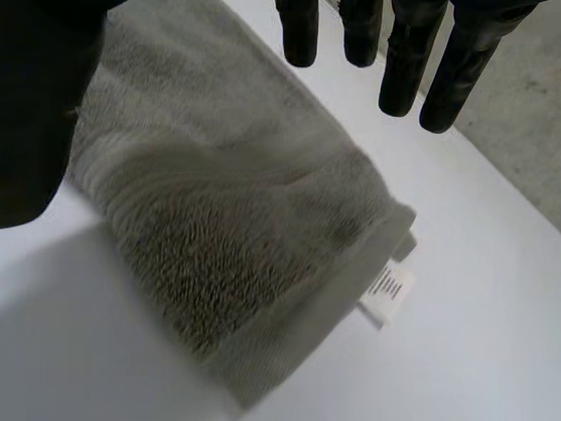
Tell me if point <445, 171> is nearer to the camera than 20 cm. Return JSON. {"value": false}
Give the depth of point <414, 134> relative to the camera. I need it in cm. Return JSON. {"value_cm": 50.5}
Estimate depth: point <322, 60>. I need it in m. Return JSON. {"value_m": 0.488}
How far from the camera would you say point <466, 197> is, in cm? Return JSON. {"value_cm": 47.7}
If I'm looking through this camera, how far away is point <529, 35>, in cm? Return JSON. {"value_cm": 51.9}
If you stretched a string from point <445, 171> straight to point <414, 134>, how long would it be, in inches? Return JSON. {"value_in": 2.4}
